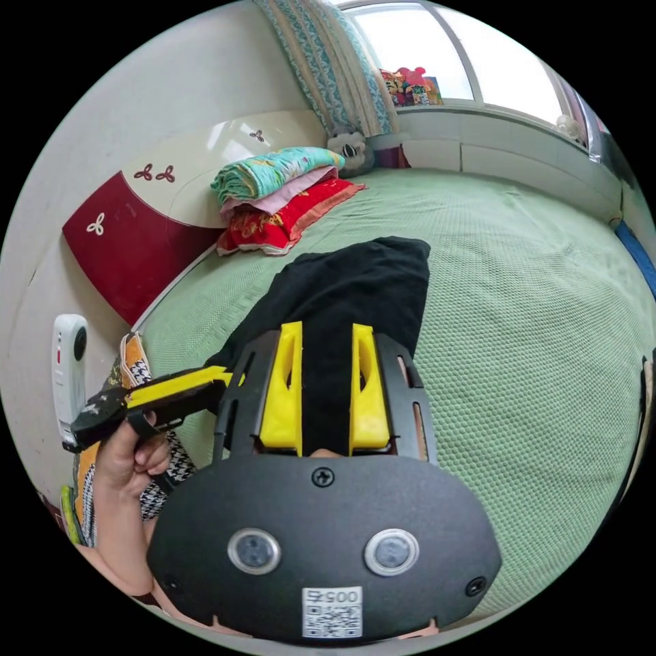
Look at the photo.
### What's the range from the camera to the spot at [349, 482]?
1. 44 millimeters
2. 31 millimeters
1

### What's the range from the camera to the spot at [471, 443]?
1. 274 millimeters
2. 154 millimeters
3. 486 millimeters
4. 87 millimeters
2

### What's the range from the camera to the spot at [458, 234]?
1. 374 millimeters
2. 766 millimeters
1

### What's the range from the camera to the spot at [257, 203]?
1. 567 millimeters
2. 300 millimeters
1

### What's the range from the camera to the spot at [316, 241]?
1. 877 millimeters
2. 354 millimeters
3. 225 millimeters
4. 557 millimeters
4

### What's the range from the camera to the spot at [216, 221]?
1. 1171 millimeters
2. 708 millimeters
2

